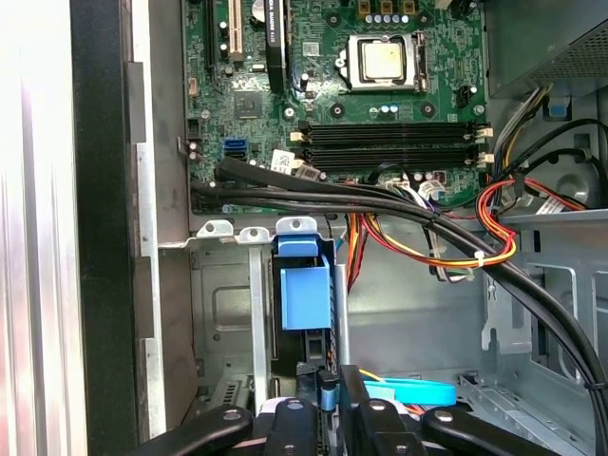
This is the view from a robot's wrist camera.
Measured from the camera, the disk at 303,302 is 15.9 cm away.
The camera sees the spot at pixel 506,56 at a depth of 29.6 cm.
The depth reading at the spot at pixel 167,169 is 24.0 cm.
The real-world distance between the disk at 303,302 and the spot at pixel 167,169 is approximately 13.8 cm.
